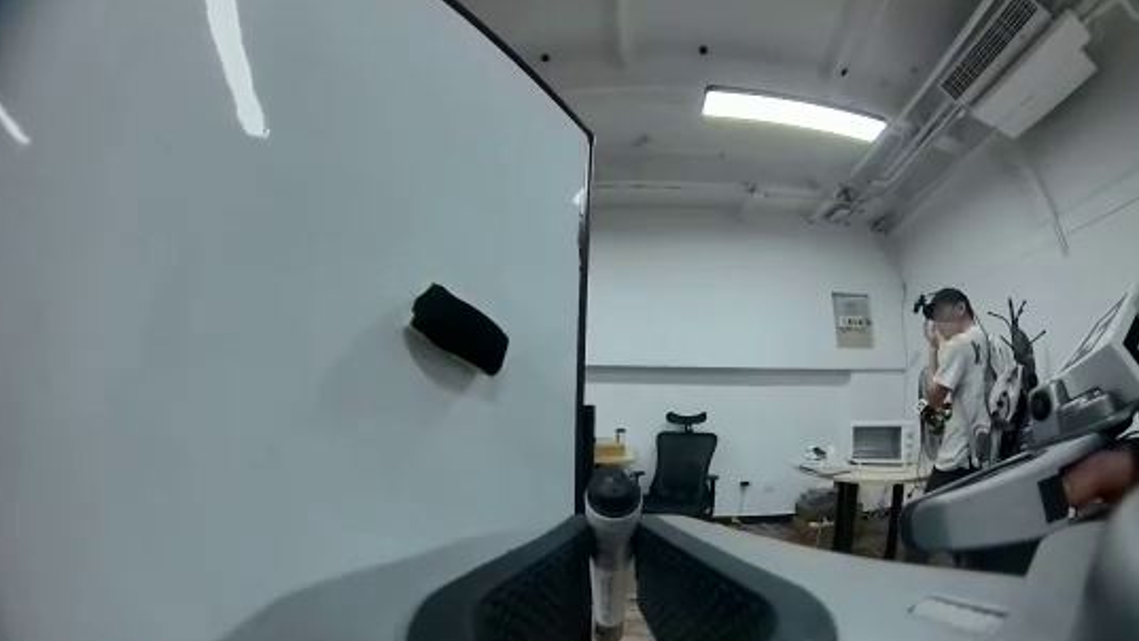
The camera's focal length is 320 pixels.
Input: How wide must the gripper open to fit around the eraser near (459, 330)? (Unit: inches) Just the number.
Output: 2.2
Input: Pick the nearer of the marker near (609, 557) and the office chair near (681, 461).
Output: marker
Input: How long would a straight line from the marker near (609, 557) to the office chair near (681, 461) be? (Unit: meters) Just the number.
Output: 2.659
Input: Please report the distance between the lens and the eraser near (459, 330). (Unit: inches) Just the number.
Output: 12.4
